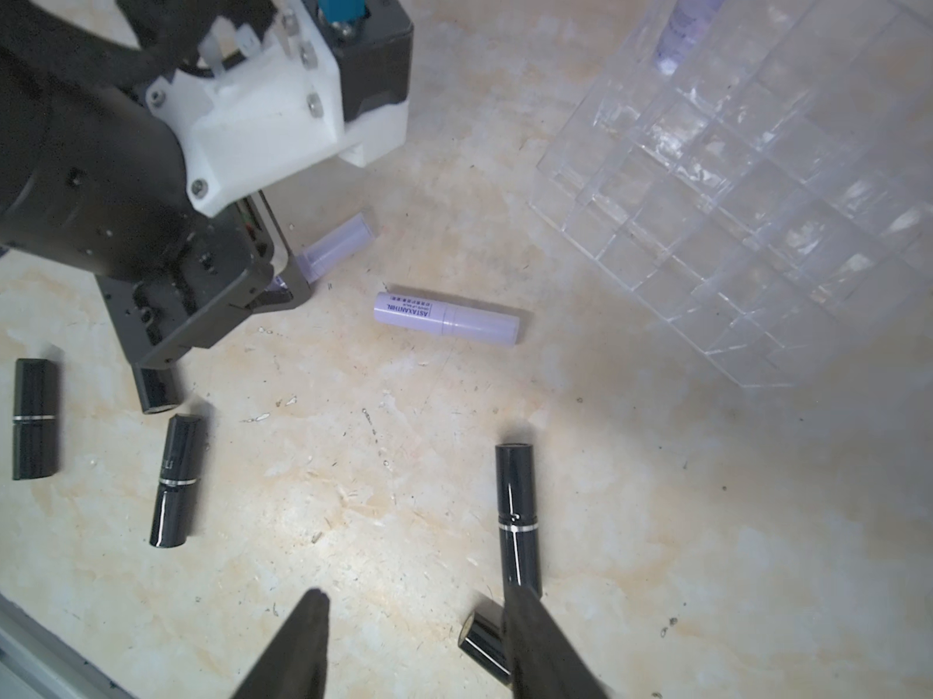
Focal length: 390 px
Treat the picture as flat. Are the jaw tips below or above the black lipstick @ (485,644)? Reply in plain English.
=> The jaw tips appear above the black lipstick @ (485,644) in the picture.
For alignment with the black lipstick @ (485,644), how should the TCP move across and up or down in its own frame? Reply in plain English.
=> The gripper should go 1 inch right and 5 inches down.
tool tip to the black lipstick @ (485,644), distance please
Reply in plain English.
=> Looks like 5 inches.
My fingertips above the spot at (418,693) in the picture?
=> Yes.
